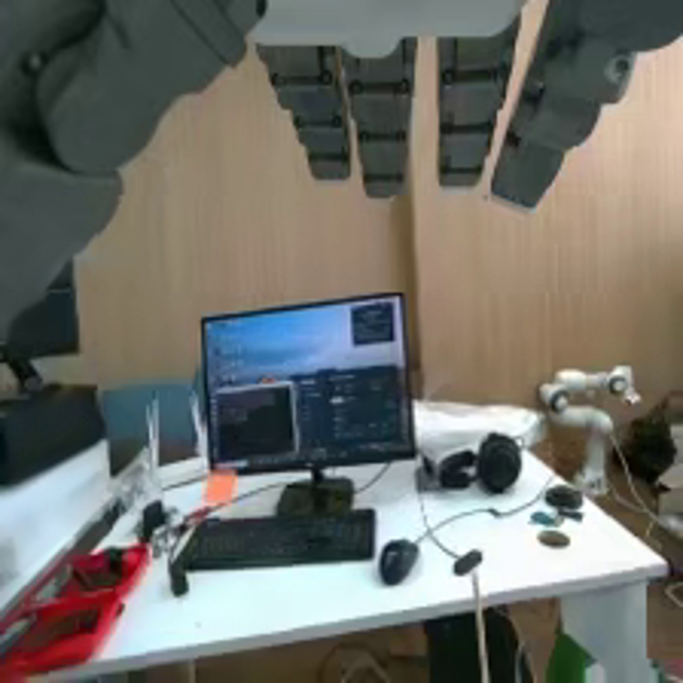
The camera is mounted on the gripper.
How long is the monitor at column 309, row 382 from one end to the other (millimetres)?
531 millimetres
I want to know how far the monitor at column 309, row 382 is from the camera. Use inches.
42.8 inches
